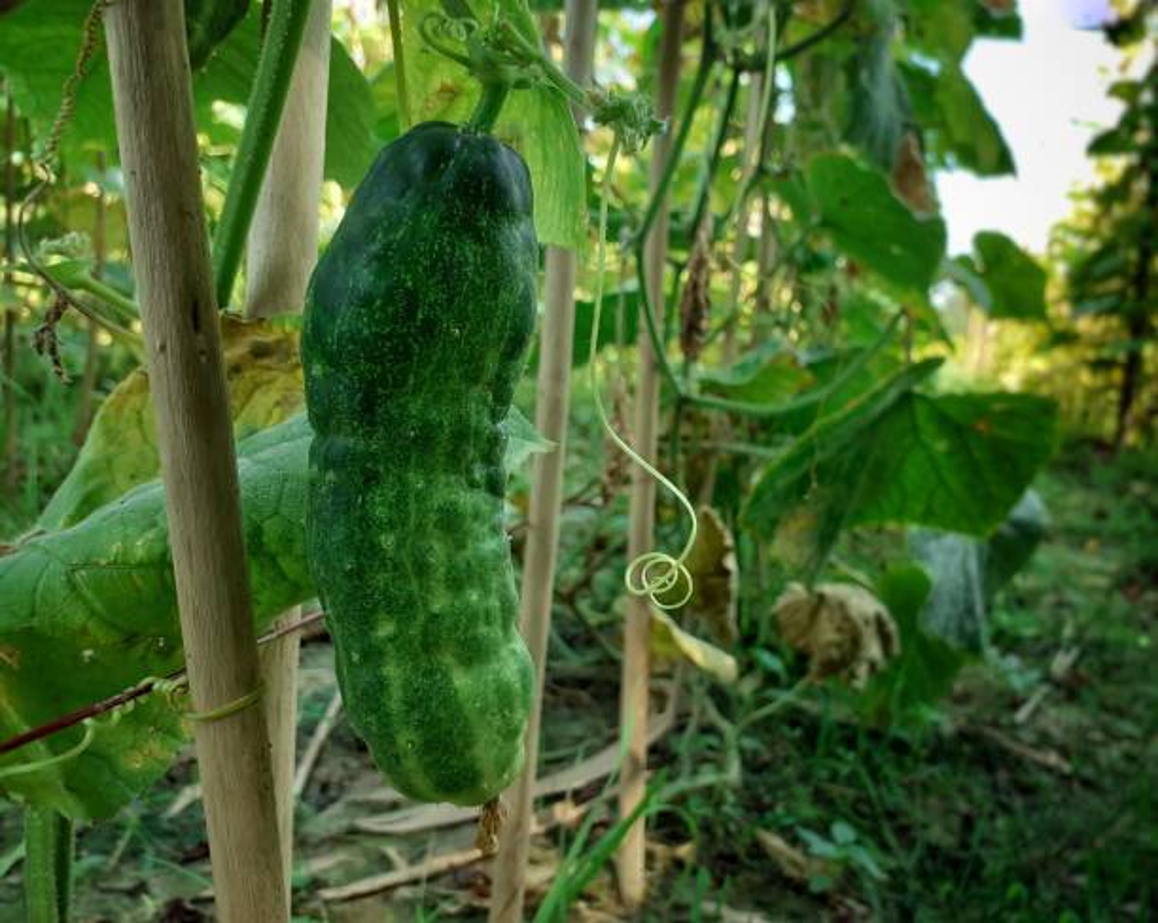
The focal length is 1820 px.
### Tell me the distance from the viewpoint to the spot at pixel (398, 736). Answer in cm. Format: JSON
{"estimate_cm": 43.0}

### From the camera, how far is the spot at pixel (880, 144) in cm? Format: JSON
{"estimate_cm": 79.5}

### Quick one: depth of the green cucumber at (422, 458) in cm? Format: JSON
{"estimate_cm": 43.1}

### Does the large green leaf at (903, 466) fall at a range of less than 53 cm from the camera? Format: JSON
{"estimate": false}

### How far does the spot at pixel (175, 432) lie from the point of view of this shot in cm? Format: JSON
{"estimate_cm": 42.6}

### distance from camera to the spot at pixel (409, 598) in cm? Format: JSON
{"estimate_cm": 42.9}

